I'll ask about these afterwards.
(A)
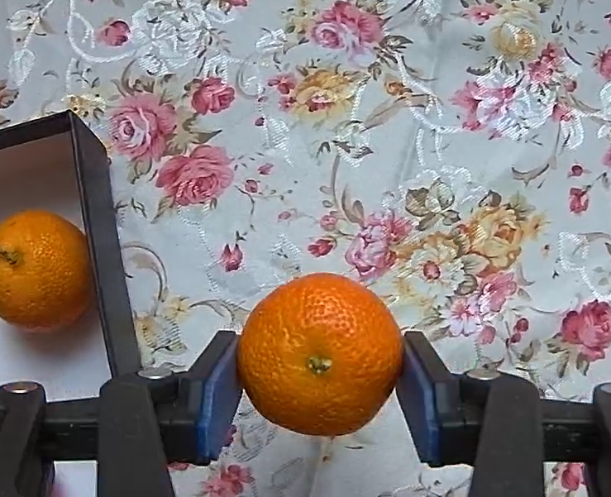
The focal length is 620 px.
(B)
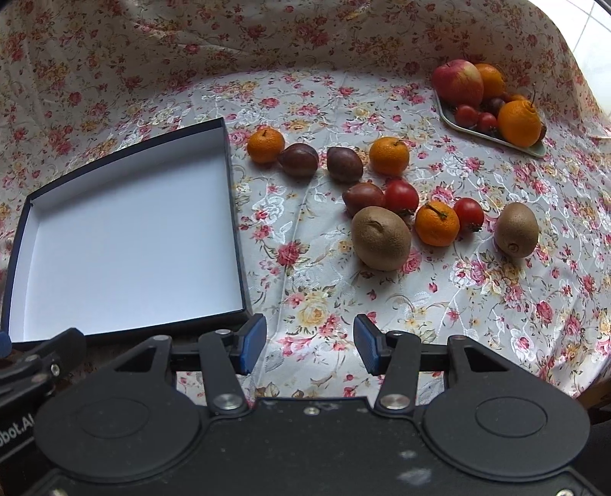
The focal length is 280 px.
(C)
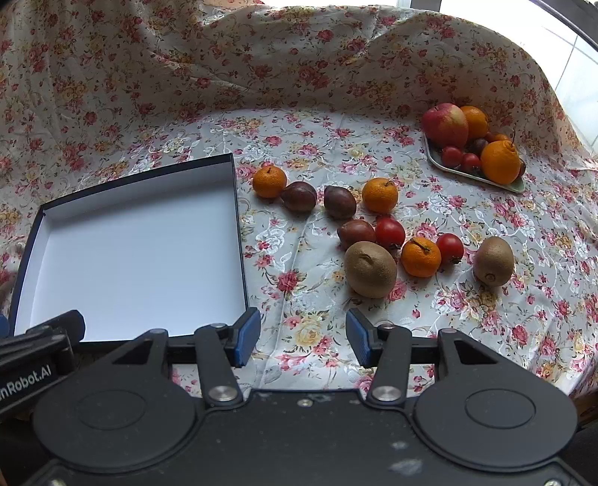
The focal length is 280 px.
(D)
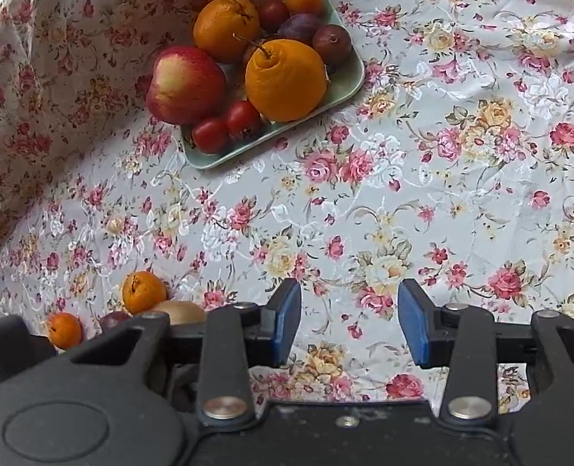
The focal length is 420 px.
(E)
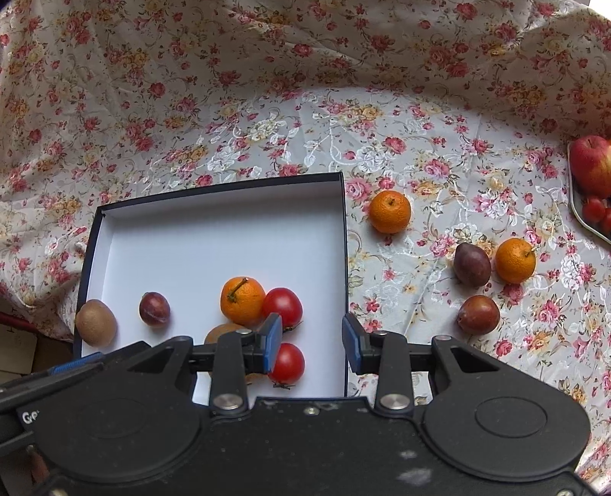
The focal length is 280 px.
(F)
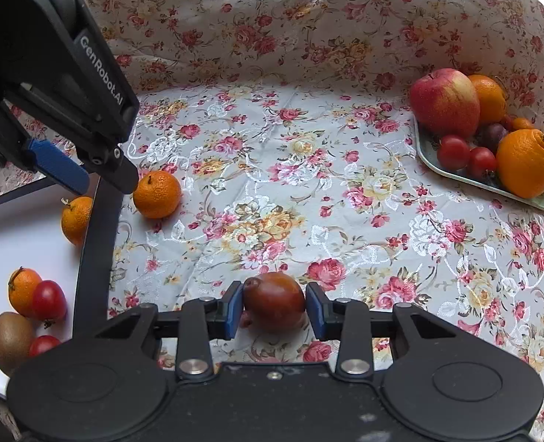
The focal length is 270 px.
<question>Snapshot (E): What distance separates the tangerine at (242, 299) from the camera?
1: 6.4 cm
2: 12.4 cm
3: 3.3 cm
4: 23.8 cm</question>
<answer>4</answer>
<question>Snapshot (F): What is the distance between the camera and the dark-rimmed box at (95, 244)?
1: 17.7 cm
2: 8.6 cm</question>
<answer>1</answer>
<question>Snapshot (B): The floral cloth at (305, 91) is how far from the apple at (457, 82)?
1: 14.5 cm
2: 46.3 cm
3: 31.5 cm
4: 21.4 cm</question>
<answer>4</answer>
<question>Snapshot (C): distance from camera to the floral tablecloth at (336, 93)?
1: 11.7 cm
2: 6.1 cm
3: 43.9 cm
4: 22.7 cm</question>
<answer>3</answer>
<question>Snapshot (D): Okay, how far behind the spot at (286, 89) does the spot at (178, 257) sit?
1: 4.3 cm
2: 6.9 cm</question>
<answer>2</answer>
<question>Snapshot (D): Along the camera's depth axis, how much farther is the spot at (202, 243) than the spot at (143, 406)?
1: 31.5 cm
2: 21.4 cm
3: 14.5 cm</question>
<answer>1</answer>
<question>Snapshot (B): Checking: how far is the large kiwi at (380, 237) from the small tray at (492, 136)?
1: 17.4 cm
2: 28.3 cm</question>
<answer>2</answer>
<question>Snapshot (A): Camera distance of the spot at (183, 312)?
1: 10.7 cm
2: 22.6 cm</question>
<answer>2</answer>
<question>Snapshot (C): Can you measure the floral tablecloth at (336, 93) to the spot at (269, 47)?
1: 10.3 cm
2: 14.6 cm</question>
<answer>2</answer>
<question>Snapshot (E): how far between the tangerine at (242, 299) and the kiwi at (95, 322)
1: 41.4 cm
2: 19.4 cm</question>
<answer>2</answer>
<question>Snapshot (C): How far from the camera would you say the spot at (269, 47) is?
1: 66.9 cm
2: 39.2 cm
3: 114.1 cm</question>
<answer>2</answer>
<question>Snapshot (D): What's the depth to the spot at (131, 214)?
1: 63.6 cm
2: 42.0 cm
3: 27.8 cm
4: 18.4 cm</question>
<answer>2</answer>
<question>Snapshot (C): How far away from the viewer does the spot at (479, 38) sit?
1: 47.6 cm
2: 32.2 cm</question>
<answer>2</answer>
